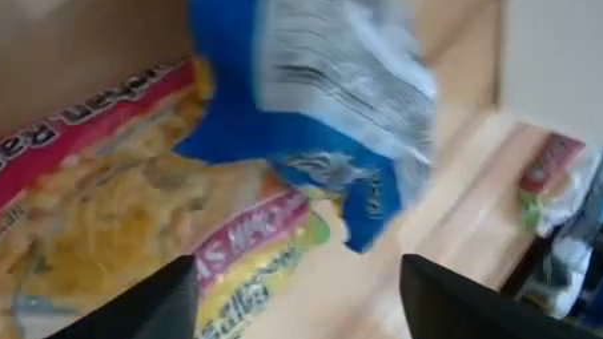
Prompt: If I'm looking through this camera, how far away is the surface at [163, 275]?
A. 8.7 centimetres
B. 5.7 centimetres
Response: A.

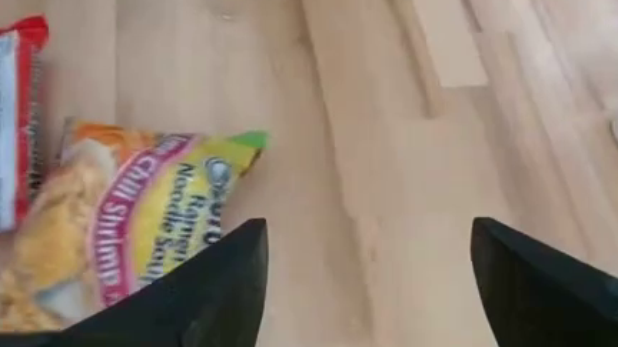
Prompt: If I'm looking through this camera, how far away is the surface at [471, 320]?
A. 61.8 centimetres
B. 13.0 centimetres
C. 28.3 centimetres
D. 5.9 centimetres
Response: C.

